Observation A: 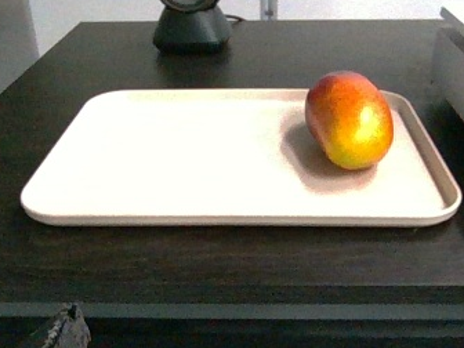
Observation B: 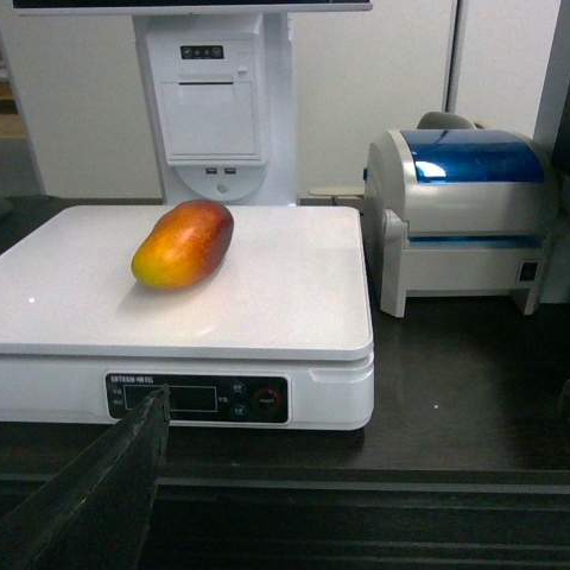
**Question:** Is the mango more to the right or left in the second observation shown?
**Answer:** left

